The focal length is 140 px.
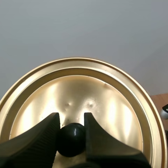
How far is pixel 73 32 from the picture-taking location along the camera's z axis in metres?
0.401

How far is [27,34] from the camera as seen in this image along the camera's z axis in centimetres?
40.2

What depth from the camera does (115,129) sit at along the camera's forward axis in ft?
0.460

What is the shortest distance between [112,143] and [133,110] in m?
0.087

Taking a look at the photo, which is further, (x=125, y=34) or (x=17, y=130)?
(x=125, y=34)

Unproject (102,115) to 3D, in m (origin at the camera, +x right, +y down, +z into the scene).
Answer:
(0.021, 0.034, 0.147)

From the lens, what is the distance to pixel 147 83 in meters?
0.552

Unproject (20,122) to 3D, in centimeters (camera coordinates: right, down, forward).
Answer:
(-7.0, 4.2, 15.0)

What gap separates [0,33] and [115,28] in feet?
1.108

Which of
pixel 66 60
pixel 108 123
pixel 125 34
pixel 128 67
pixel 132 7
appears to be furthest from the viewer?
pixel 128 67

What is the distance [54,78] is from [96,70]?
5.1 cm

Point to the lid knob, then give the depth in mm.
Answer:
(71, 140), 110 mm

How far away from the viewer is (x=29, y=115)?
0.498 ft

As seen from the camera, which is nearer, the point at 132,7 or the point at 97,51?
the point at 132,7

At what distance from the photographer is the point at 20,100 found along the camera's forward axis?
153 mm

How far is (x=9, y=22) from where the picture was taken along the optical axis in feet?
1.236

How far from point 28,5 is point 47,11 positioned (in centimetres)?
4.9

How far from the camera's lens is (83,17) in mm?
371
